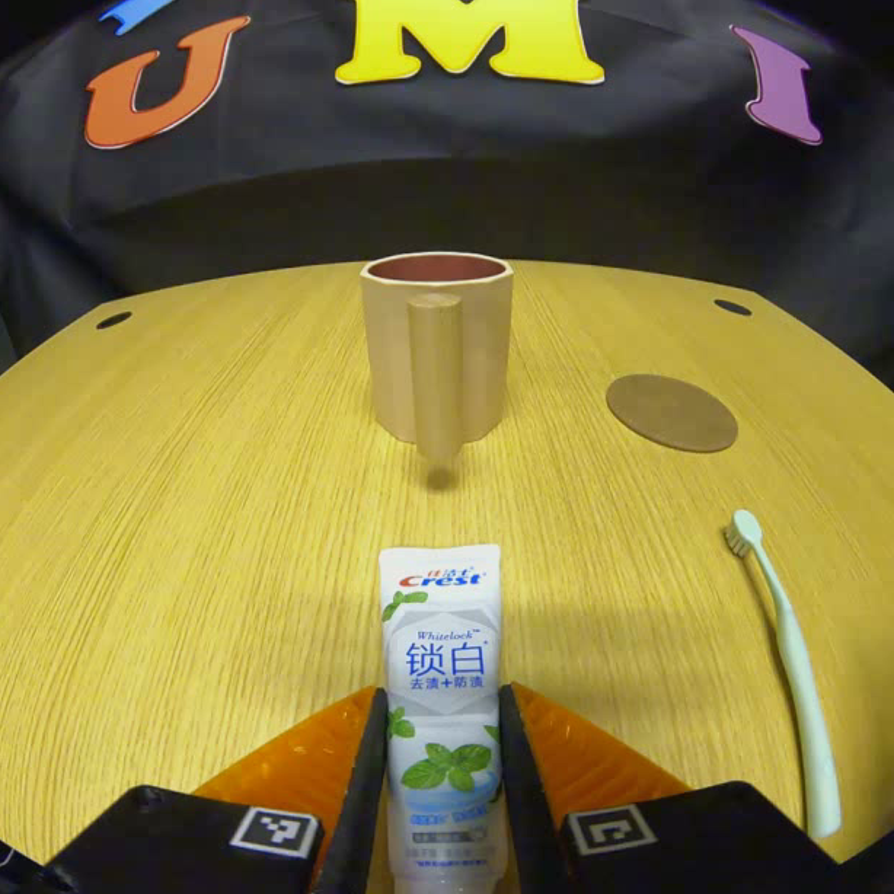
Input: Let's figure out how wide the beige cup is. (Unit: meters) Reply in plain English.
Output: I'd estimate 0.072 meters.
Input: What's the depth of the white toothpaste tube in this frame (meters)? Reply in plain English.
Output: About 0.142 meters from the camera.
